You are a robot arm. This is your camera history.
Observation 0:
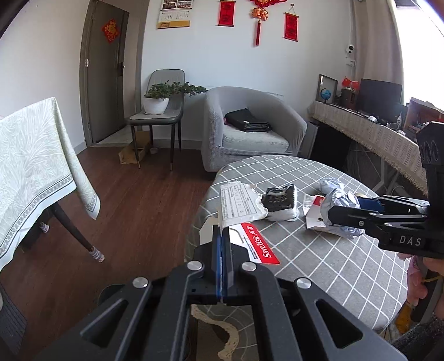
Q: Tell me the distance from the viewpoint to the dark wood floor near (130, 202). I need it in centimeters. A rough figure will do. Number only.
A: 104
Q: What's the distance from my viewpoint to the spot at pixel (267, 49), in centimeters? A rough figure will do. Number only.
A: 131
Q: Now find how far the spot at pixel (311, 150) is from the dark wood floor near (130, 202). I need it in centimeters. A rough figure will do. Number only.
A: 161
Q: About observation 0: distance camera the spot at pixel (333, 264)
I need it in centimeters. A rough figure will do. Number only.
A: 20
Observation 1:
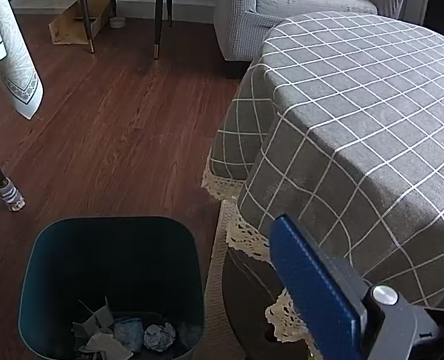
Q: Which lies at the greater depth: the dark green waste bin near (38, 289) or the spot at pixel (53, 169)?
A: spot at pixel (53, 169)
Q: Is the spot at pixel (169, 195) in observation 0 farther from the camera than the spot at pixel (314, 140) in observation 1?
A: yes
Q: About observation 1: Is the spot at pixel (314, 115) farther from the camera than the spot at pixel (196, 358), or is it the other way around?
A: spot at pixel (196, 358)
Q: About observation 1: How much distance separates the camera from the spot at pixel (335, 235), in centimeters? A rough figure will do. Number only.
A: 31
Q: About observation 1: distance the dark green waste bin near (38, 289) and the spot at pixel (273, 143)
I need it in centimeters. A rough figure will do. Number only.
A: 37
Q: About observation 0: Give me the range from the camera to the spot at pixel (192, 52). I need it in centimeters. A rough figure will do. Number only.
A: 133
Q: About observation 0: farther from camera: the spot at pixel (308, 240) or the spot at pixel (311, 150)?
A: spot at pixel (311, 150)
